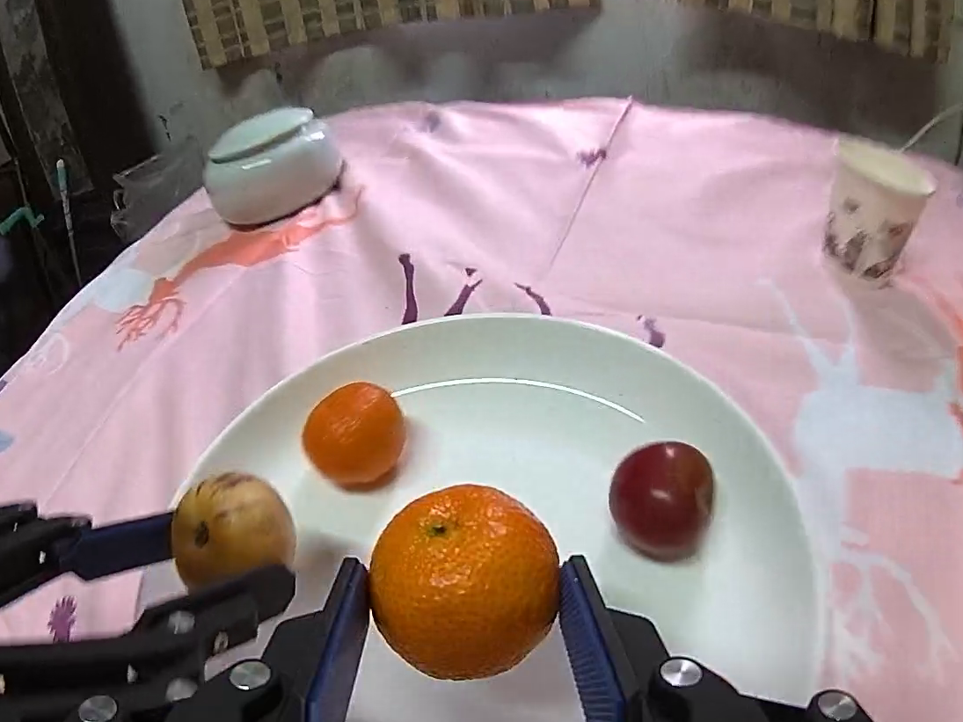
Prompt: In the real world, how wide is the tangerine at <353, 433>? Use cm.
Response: roughly 4.4 centimetres

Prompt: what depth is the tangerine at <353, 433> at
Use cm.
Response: Depth: 21.6 centimetres.

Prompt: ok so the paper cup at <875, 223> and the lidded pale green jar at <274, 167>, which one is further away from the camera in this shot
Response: I think the lidded pale green jar.

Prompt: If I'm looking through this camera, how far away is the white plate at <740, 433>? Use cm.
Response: Depth: 19.0 centimetres.

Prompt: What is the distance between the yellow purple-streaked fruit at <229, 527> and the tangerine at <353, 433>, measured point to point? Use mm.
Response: About 73 millimetres, straight-line.

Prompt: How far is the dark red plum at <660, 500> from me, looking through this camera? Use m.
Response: Somewhere near 0.173 metres.

